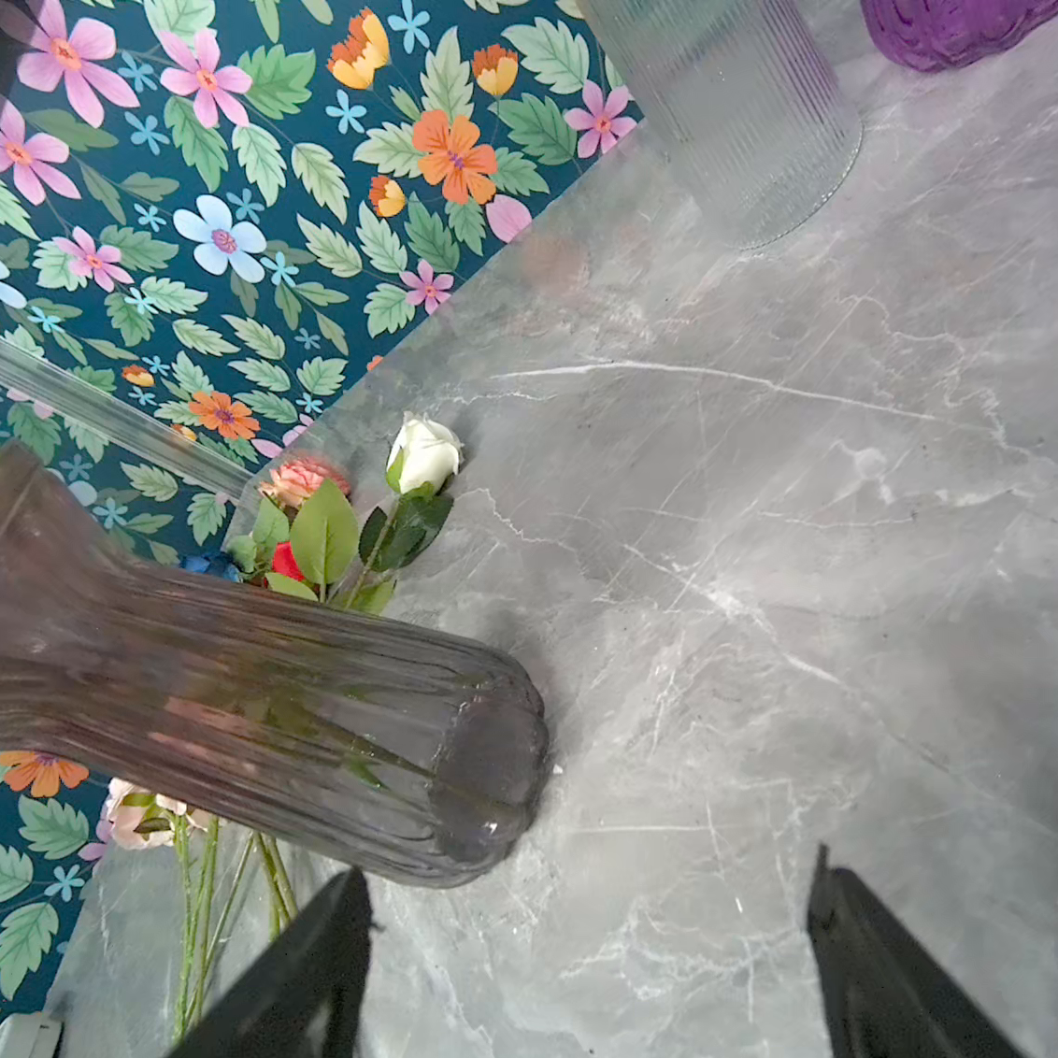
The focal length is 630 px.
<question>Which is safer from a crop that removes the bottom part of the photo, the vase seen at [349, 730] or the white rosebud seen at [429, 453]?</question>
<answer>the white rosebud</answer>
<question>Switching sharp focus from the white rosebud to the vase, should the focus distance move nearer or farther?</question>
<answer>nearer</answer>
<question>If a waterline drawn on the image rose steadily from its bottom edge, which of the white rosebud or the vase would it reach first?</question>
<answer>the vase</answer>
<question>Suppose we store range-from-camera for the vase and the white rosebud. Which gets the minimum of the two ranges, the white rosebud or the vase?</question>
<answer>the vase</answer>
